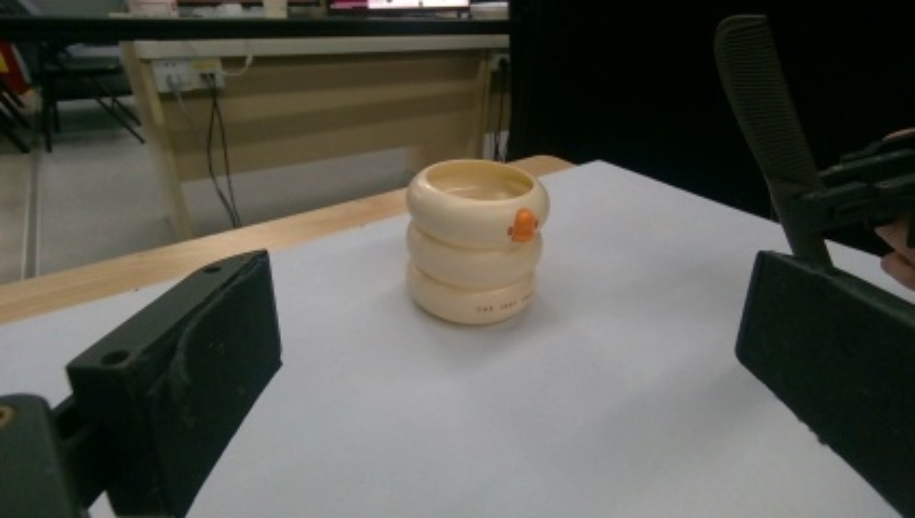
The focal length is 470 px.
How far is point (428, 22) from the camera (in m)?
1.282
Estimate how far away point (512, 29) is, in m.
1.471
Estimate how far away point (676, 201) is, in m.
0.573
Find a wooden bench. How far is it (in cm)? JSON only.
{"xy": [311, 98], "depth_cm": 154.4}
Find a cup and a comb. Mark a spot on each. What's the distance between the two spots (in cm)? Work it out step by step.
Cup: at (478, 255), depth ≈ 31.6 cm
Comb: at (769, 119), depth ≈ 27.0 cm
Gap in the image plane ≈ 18.5 cm
Depth gap = 31.6 - 27.0 = 4.6 cm
Straight-line distance = sqrt(gap in the image plane^2 + depth gap^2) = sqrt(18.5^2 + 4.6^2) = 19.1 cm
